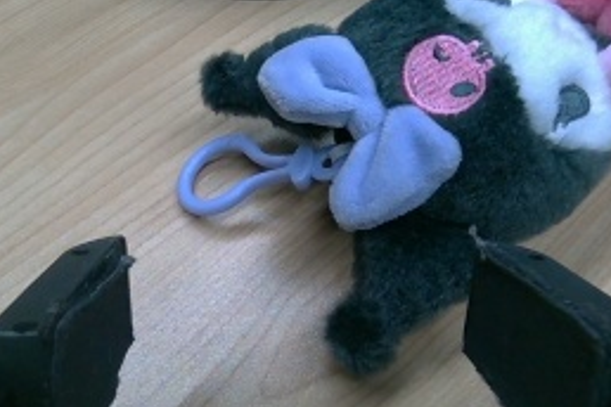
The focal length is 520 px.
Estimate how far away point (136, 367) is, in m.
0.13
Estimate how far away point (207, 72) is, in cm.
14.5
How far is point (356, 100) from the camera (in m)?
0.12
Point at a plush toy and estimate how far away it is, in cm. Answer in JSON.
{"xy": [451, 91], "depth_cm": 11.0}
